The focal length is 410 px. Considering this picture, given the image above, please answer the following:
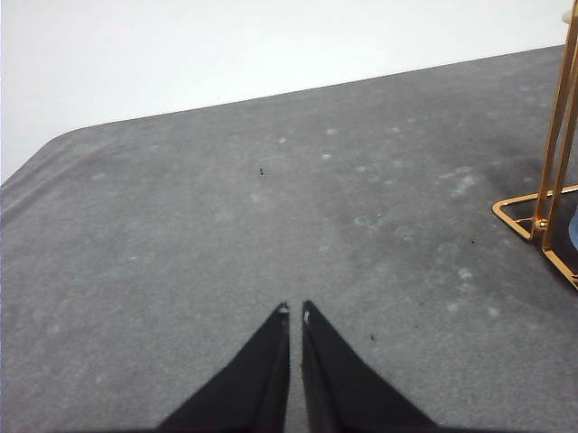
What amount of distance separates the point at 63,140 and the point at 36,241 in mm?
320

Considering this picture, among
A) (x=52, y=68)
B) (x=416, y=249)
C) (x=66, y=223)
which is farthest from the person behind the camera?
(x=52, y=68)

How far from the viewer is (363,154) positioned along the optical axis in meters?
0.47

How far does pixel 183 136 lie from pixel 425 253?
42.0 cm

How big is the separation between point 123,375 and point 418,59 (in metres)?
0.65

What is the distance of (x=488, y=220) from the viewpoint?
33.8cm

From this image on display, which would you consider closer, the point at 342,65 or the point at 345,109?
the point at 345,109

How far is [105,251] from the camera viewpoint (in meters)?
0.38

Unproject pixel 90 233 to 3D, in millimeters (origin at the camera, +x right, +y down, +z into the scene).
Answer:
(-206, 16, 414)

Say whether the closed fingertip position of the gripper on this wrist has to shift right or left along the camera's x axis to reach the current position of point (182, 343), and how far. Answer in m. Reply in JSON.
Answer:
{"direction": "left", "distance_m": 0.078}

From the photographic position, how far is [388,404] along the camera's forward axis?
0.238 feet

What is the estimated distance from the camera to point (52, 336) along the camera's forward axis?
0.30 metres

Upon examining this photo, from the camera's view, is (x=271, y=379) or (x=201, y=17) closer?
(x=271, y=379)

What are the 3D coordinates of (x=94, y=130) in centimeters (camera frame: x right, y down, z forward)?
(-34.0, -14.7, 69.6)

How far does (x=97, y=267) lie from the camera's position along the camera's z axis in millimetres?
365

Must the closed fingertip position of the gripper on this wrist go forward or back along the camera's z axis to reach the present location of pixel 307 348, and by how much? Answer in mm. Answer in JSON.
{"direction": "back", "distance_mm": 25}

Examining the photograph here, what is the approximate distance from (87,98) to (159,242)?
0.43 metres

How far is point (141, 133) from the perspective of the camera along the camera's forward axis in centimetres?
64.7

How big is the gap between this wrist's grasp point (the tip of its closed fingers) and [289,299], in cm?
17.7

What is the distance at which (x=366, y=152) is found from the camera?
1.560 feet

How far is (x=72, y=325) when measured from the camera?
0.31m

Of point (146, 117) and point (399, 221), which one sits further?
point (146, 117)

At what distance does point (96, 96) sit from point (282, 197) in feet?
1.47

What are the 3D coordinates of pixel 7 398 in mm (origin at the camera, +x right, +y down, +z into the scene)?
(-185, 117, 262)

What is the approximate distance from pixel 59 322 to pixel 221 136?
0.34 m

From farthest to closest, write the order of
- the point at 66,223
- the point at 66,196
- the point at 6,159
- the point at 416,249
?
the point at 6,159
the point at 66,196
the point at 66,223
the point at 416,249

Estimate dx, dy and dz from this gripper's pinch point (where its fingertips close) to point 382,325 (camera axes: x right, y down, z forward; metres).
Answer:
(0.055, 0.041, 0.144)
